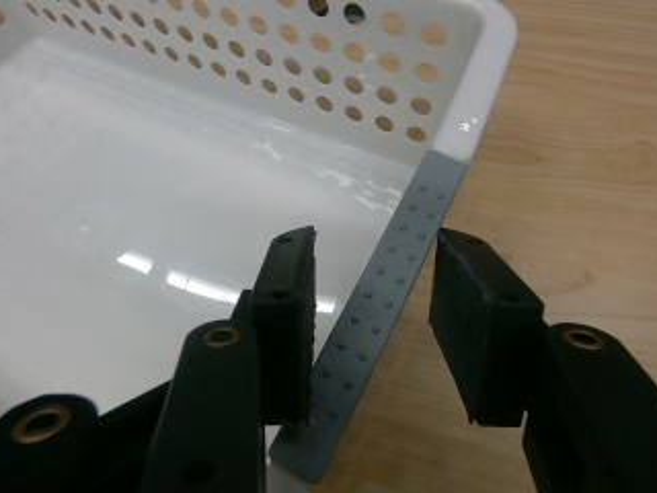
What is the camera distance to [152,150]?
22.7 centimetres

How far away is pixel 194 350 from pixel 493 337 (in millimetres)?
48

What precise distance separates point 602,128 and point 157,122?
0.227m

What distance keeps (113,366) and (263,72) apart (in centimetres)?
14.2

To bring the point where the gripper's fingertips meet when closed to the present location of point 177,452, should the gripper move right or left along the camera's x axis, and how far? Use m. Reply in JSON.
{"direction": "left", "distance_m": 0.026}

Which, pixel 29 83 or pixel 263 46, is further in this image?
pixel 29 83

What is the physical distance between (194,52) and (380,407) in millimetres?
184

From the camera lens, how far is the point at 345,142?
21.5 centimetres

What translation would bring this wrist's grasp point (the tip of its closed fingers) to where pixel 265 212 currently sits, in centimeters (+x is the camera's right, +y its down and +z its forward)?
(-3.8, -2.2, 9.2)

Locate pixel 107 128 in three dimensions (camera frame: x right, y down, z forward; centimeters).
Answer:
(-11.7, -6.3, 23.6)

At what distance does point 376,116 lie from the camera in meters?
0.193

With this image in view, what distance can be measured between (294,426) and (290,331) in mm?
18

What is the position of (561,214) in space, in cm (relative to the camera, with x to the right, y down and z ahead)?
(10.3, -1.4, 19.6)

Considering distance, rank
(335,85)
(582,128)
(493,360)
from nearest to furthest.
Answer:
(493,360)
(335,85)
(582,128)

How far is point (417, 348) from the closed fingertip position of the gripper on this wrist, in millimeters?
71

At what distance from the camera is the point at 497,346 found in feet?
0.241

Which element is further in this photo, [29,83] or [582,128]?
[29,83]

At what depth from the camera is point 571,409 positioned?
0.058 meters

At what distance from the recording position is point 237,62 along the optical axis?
0.210 meters

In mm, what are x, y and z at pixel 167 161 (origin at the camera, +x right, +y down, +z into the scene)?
(-81, -43, 223)

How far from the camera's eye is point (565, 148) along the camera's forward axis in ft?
0.700

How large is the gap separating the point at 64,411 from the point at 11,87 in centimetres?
27.0

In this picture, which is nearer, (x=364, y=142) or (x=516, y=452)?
(x=516, y=452)

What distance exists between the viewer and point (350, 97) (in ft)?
0.638

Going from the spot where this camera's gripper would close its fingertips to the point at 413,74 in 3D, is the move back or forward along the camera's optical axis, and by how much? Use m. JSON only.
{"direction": "forward", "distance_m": 0.062}

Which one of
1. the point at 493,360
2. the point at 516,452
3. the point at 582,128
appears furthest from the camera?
the point at 582,128

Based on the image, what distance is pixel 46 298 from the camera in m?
0.190
